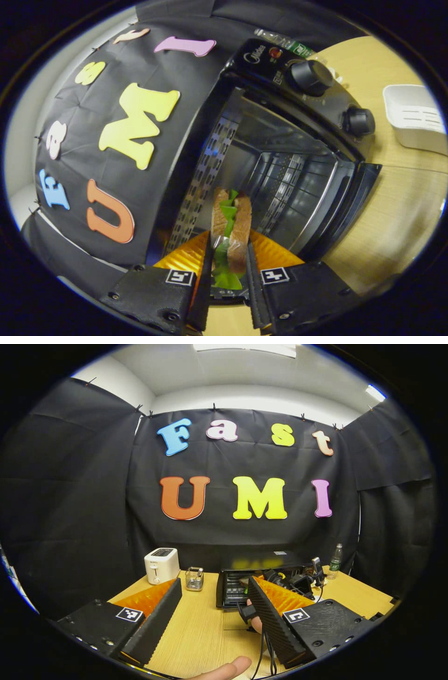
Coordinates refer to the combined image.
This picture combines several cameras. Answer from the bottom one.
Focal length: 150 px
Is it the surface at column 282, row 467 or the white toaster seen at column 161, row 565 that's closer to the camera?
The white toaster seen at column 161, row 565 is closest.
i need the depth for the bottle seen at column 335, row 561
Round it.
About 53cm.
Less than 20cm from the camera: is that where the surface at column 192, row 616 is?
no
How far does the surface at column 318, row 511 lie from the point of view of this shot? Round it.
About 82cm.
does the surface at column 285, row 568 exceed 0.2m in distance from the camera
yes
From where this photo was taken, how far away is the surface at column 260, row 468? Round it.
87cm or so.
